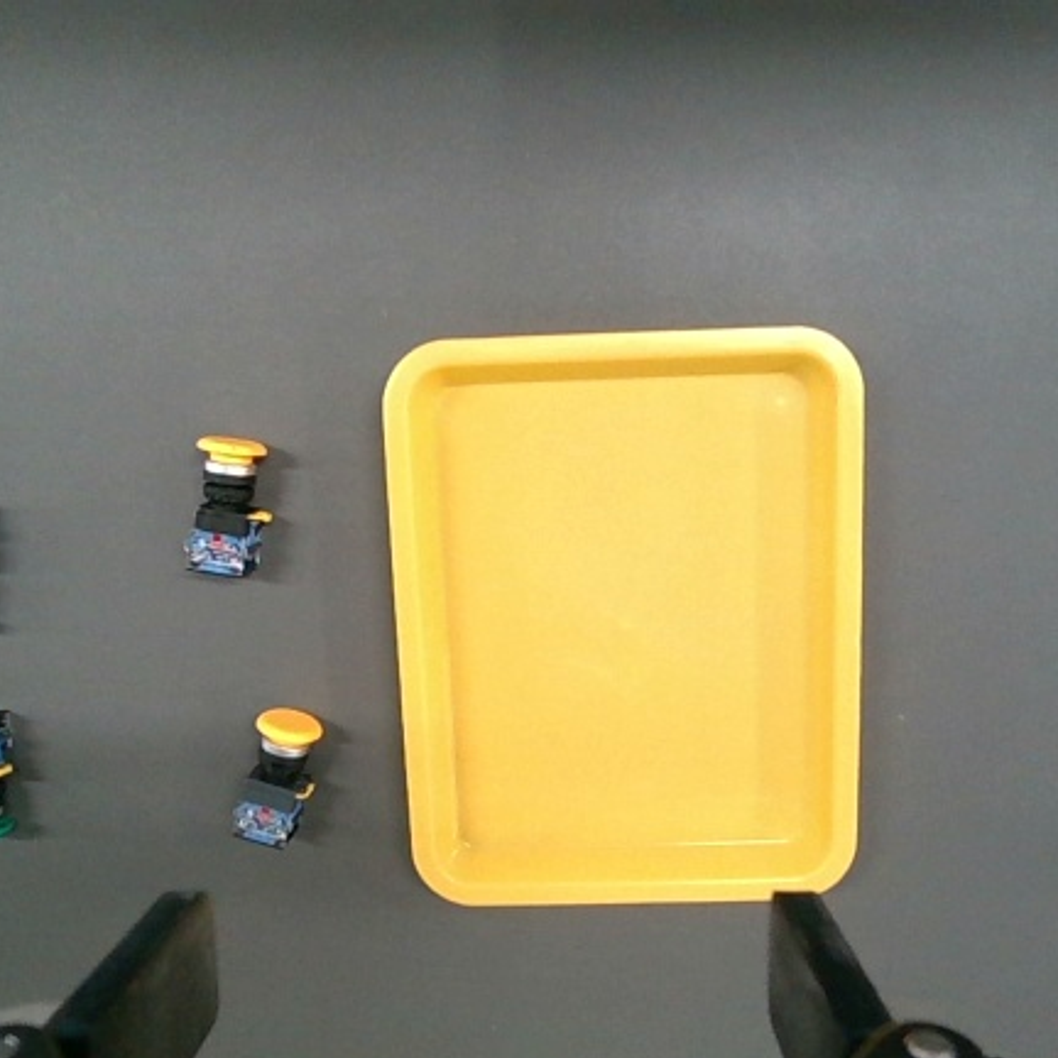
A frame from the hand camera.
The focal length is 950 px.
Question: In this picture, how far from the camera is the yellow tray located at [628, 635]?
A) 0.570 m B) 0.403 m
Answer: A)

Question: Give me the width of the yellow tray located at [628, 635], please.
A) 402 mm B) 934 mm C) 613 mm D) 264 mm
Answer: D)

